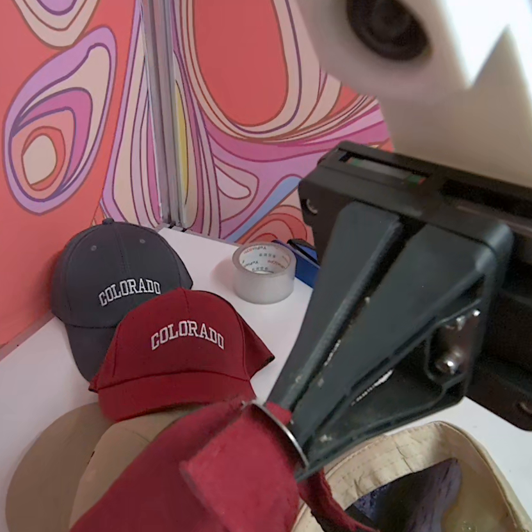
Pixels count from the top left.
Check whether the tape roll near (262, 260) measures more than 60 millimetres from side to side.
yep
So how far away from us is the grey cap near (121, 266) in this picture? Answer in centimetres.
around 55.1 centimetres
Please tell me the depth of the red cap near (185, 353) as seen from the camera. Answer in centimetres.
around 44.3 centimetres
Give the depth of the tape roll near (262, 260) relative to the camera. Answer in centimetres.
around 67.5 centimetres
